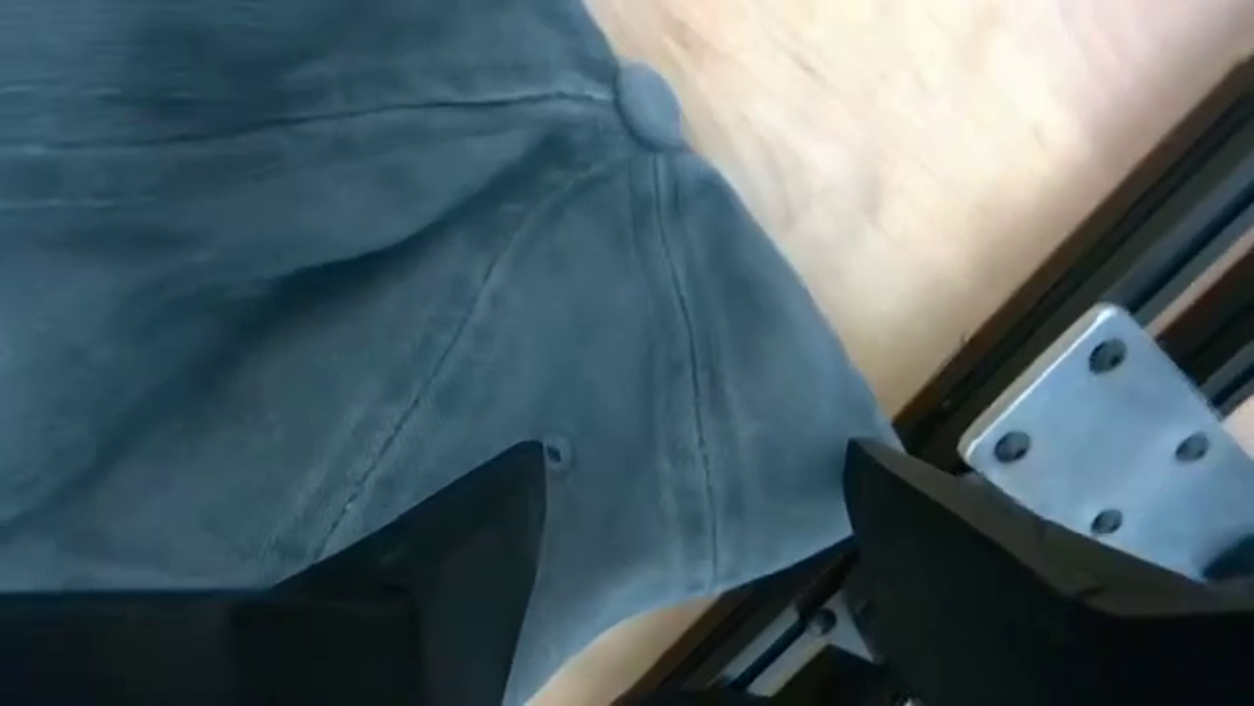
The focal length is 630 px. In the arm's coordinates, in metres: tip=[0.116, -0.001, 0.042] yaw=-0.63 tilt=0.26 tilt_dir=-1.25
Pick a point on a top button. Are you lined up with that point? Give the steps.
Top button: pixel (647, 99)
Spot straight below the gripper: (648, 370)
Error right in the picture: about 0.003 m
Error up in the picture: about 0.053 m
Picture right, in the arm's axes = (cos(yaw), sin(yaw)) = (cos(-0.63), sin(-0.63)) = (0.808, -0.589)
Picture up, in the arm's axes = (-sin(yaw), cos(yaw)) = (0.589, 0.808)
Move = error right * picture right + error up * picture up = 0.003 * (0.808, -0.589) + 0.053 * (0.589, 0.808) = (0.034, 0.041) m
Goal = tip + move = (0.116, -0.001) + (0.034, 0.041) = (0.150, 0.040) m
Distance to move = sqrt(0.034^2 + 0.041^2) = 0.053 m
Lined up (within 0.02 m)? 0.053 >= 0.02, so no
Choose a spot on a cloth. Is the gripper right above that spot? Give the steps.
Cloth: pixel (684, 489)
Spot straight below the gripper: (648, 370)
Error right in the picture: about 0.007 m
Error up in the picture: about -0.025 m
Picture right, in the arm's axes = (cos(yaw), sin(yaw)) = (cos(-0.63), sin(-0.63)) = (0.808, -0.589)
Picture up, in the arm's axes = (-sin(yaw), cos(yaw)) = (0.589, 0.808)
Move = error right * picture right + error up * picture up = 0.007 * (0.808, -0.589) + (-0.025) * (0.589, 0.808) = (-0.009, -0.024) m
Goal = tip + move = (0.116, -0.001) + (-0.009, -0.024) = (0.107, -0.025) m
Distance to move = sqrt((-0.009)^2 + (-0.024)^2) = 0.026 m
Lined up (within 0.02 m)? 0.026 >= 0.02, so no
